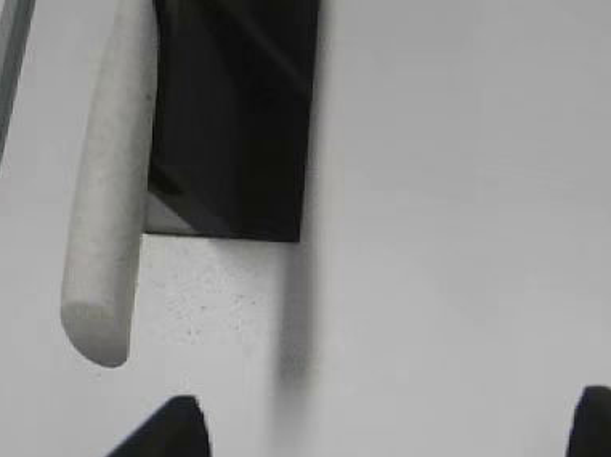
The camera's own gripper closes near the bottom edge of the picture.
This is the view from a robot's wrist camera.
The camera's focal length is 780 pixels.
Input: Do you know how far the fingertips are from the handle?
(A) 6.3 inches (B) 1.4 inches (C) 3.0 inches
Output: A
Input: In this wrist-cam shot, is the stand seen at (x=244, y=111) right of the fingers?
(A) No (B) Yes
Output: A
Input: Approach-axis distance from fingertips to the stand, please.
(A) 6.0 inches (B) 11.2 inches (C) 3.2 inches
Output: B
